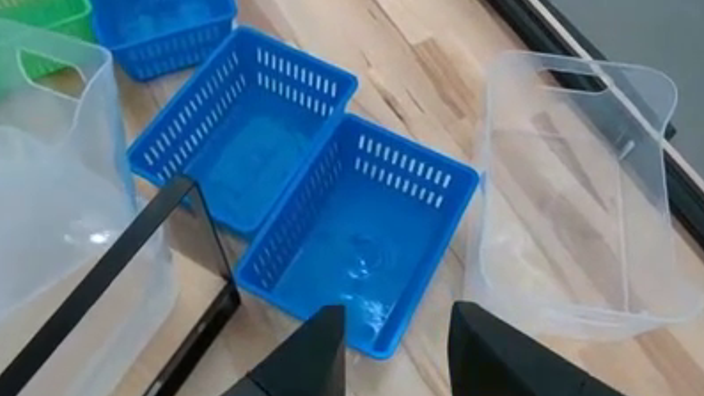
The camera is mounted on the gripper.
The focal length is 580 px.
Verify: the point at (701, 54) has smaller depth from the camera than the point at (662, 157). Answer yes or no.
No.
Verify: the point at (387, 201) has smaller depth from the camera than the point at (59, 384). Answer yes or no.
No.
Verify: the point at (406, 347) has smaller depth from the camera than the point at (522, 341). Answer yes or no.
No.
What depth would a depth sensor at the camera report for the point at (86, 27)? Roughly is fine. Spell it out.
Four hundred ninety-two millimetres.
